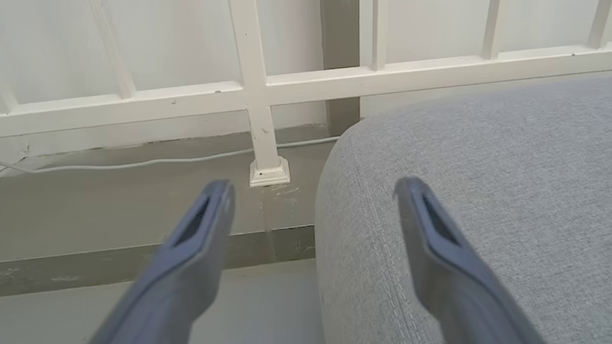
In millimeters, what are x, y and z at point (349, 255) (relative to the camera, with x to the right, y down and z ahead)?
(32, 60, 298)

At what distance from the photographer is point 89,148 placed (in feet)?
3.06

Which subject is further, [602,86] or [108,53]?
[108,53]

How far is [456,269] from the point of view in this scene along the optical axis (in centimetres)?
8.1

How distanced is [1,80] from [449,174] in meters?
0.67

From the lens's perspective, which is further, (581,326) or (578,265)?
(578,265)

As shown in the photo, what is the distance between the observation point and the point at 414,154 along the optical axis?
320 millimetres

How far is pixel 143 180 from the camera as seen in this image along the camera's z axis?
77.9 centimetres

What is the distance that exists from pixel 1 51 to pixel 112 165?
32.4cm

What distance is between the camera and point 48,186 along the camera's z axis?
31.00 inches

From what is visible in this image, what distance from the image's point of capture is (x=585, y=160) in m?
0.27

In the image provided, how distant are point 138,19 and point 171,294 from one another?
33.66 inches

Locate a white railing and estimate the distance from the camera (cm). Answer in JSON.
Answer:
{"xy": [267, 84], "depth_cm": 64.7}

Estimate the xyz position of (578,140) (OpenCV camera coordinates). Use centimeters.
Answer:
(19.0, -2.2, 28.6)

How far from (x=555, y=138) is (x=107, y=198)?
0.70m

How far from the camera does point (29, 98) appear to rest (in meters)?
0.87

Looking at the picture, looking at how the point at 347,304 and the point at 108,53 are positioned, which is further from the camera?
the point at 108,53

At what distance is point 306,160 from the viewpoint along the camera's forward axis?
0.79 meters
